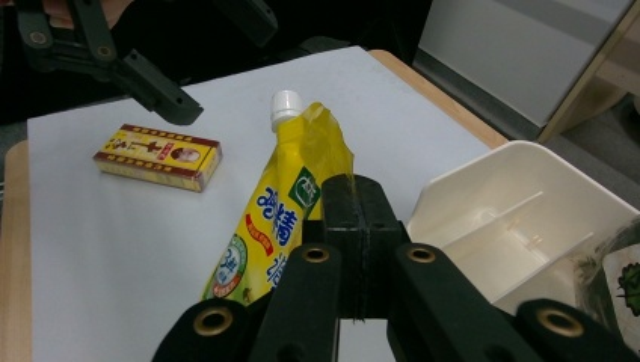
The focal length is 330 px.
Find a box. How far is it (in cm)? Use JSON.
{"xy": [165, 157], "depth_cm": 34.8}
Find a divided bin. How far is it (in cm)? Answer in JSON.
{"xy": [513, 213], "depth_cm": 28.1}
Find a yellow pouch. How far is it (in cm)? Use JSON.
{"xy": [311, 156], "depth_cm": 17.3}
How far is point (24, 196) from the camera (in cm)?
33.6
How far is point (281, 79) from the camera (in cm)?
50.2
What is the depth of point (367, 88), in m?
0.495
